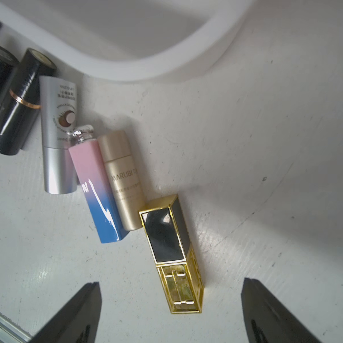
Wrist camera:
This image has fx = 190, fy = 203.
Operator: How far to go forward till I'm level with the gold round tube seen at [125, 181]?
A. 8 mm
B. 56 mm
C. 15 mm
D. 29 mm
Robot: B
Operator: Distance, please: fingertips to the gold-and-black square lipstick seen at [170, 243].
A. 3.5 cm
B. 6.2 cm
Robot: A
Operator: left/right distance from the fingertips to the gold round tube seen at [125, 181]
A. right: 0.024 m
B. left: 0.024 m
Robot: B
